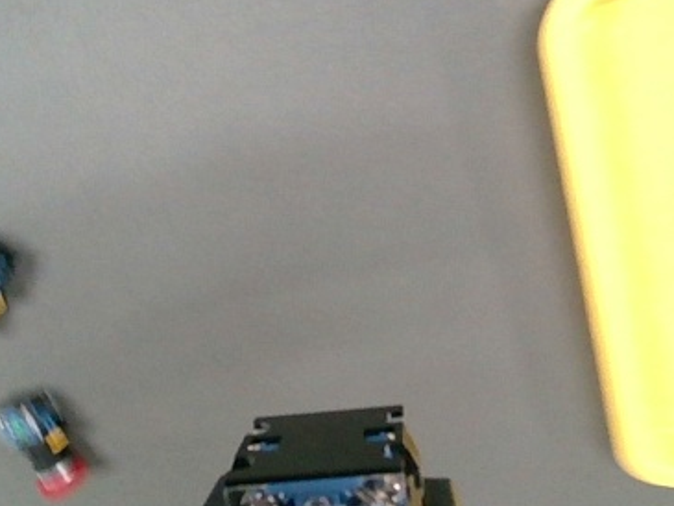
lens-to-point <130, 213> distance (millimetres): 471
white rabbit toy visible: no
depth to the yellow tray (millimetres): 405
